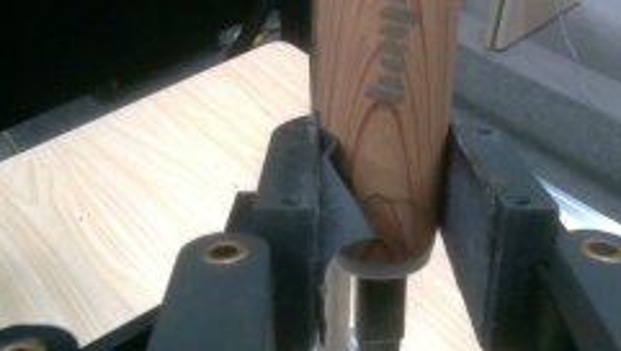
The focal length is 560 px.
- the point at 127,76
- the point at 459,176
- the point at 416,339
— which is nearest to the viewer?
the point at 459,176

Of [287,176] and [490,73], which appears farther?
[490,73]

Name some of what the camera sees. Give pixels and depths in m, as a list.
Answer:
- wooden handle [385, 34]: 0.088 m

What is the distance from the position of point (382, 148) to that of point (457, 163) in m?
0.013

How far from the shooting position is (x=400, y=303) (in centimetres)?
11.0

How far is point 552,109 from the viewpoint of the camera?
1934 mm

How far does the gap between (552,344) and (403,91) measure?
0.141 feet

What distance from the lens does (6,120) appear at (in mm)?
1097

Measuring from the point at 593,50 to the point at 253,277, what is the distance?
8.124 ft

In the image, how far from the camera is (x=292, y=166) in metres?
0.088

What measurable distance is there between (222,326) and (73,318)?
439 millimetres

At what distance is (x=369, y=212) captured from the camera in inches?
3.93

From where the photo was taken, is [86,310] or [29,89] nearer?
[86,310]

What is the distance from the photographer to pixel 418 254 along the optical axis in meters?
0.104

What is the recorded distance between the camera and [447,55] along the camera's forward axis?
92 mm

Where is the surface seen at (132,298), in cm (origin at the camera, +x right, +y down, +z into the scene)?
(-14.2, 9.7, 46.3)

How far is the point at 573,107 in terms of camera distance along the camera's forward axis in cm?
194.0

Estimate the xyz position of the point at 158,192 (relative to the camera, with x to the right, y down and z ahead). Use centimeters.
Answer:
(-14.4, 1.5, 54.3)
